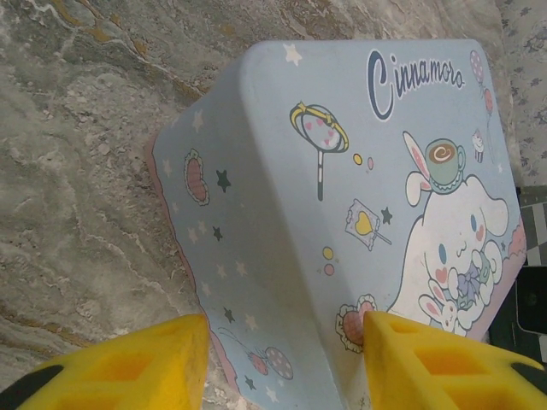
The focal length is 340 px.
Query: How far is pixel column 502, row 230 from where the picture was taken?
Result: In this image, the depth of pixel column 502, row 230 is roughly 0.18 meters.
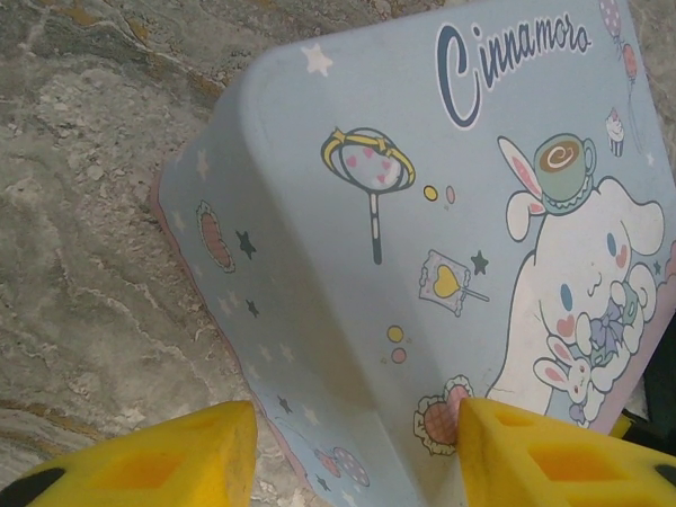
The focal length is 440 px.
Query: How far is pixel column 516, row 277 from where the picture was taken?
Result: In this image, the depth of pixel column 516, row 277 is roughly 0.11 meters.
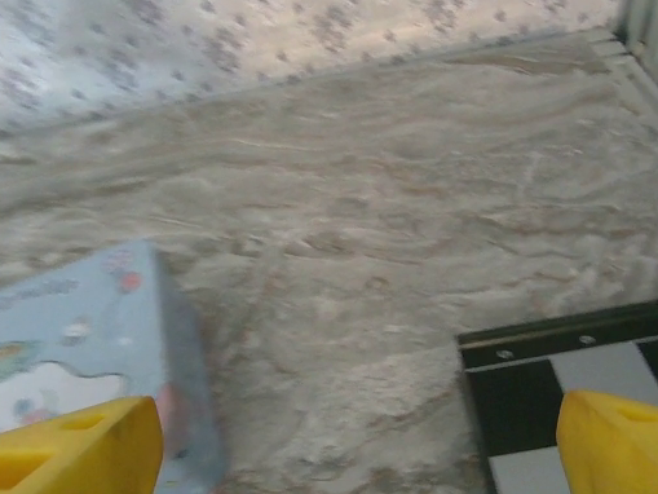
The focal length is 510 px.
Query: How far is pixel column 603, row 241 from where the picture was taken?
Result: In this image, the depth of pixel column 603, row 241 is roughly 0.32 meters.
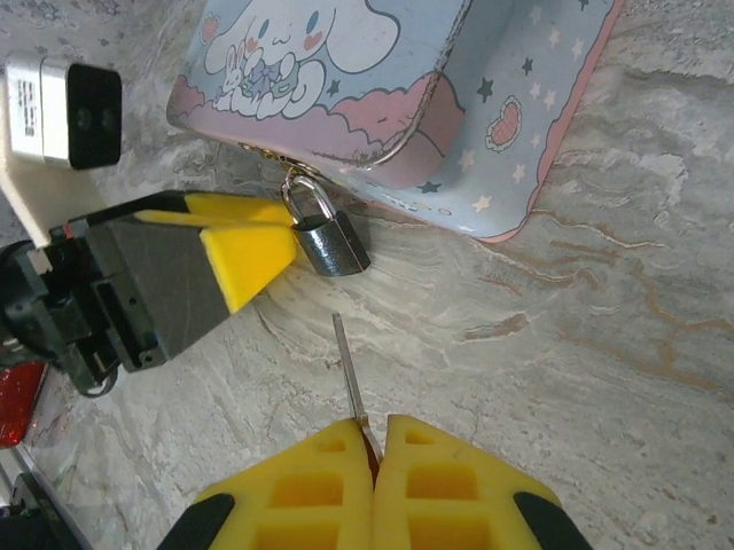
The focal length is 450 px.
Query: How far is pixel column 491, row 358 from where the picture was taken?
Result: In this image, the depth of pixel column 491, row 358 is roughly 0.16 meters.
